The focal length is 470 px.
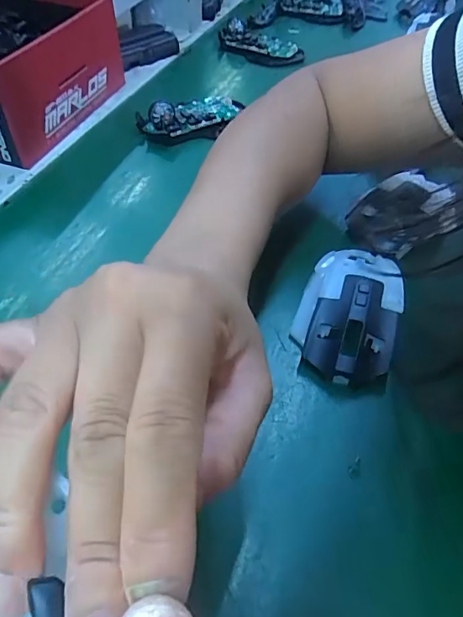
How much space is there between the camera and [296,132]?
293mm

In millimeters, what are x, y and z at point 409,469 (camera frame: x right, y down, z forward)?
(104, 94, 271)

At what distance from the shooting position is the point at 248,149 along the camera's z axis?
290 mm

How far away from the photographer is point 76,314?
141mm

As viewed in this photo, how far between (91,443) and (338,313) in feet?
0.663

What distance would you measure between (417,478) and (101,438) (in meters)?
0.216

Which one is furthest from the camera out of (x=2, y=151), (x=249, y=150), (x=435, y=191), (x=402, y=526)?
(x=2, y=151)

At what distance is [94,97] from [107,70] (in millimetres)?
35

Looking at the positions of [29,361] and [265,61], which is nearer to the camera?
[29,361]

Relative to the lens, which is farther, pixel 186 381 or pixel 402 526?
pixel 402 526

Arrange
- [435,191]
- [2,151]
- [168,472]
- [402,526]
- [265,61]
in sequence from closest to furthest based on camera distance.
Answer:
[168,472]
[402,526]
[435,191]
[2,151]
[265,61]

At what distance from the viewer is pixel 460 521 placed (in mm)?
253

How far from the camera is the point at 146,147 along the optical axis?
17.53 inches

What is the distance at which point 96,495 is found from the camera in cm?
11.4

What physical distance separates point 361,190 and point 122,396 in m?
0.320

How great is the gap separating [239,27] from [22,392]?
603 mm

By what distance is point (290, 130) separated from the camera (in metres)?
0.293

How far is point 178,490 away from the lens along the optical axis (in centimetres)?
10.7

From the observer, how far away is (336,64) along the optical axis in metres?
0.315

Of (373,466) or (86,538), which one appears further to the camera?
(373,466)

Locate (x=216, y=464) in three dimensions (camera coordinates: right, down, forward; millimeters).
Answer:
(-4, 46, 139)

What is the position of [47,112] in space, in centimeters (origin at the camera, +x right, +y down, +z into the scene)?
(-16.5, -17.7, 42.8)

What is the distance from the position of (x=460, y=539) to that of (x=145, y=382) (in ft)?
0.727
